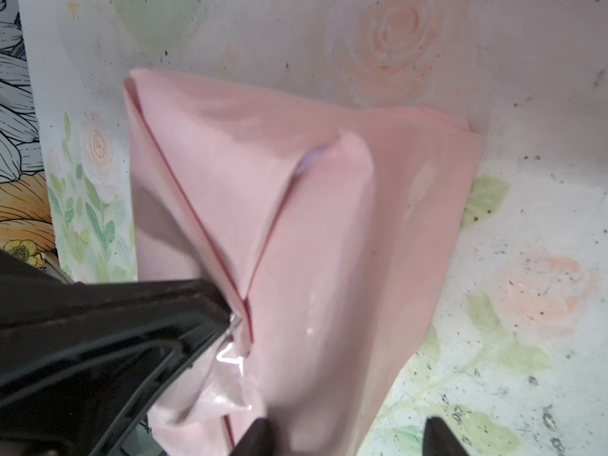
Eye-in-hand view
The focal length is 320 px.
The image puts the surface at (169, 163) at a depth of 95 mm.
In this image, the depth of the surface at (533, 302) is roughly 151 mm.
The straight-line distance between the surface at (361, 101) and the surface at (169, 163) is 138 mm.
From the viewpoint of this photo, the surface at (597, 134) is 127 mm away.
From the camera's viewpoint, the closer of the surface at (333, 451) and the surface at (361, 101) is the surface at (333, 451).
From the viewpoint of this photo, the surface at (231, 160) is 76 mm away.
